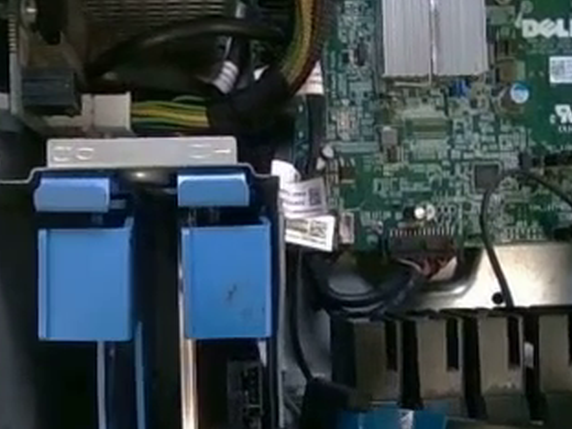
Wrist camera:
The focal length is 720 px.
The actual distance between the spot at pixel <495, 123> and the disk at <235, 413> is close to 20.1 cm.
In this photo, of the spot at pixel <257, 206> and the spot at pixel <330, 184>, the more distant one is the spot at pixel <330, 184>.
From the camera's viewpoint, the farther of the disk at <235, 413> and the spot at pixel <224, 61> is the spot at pixel <224, 61>.
